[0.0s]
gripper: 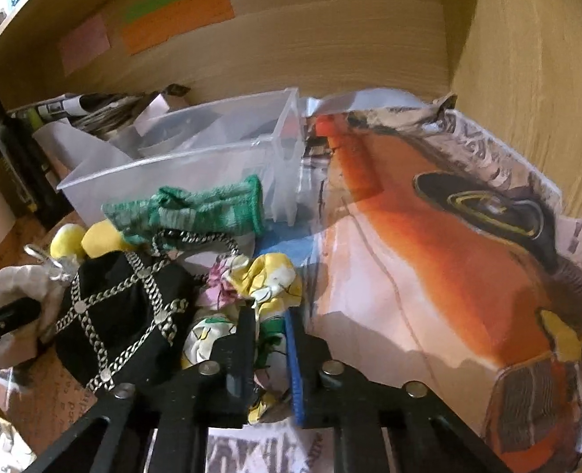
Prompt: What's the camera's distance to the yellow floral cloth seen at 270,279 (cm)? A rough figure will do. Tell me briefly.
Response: I'd estimate 13 centimetres.

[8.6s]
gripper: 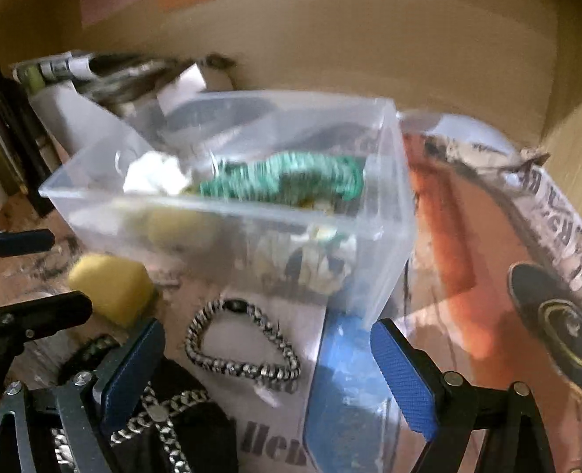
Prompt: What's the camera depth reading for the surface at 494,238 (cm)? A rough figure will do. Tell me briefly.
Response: Close to 19 centimetres.

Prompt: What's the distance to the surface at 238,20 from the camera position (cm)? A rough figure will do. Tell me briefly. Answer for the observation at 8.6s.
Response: Approximately 26 centimetres.

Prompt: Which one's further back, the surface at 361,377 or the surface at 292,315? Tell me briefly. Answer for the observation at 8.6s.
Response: The surface at 292,315 is farther.

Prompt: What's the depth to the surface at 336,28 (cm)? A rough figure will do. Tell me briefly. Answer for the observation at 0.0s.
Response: Approximately 31 centimetres.

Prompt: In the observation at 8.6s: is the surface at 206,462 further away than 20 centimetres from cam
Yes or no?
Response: No

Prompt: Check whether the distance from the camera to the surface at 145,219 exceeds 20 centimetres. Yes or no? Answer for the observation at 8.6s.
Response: No

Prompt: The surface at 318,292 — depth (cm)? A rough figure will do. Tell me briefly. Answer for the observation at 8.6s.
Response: It's roughly 14 centimetres from the lens.

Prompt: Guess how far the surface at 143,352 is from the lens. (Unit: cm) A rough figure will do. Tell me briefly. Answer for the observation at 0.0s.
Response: 11 centimetres.

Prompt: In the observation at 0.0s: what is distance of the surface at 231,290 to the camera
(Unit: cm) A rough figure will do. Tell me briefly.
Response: 14 centimetres, roughly.

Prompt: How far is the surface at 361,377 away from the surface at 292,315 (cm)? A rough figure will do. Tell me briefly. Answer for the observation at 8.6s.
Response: Close to 5 centimetres.

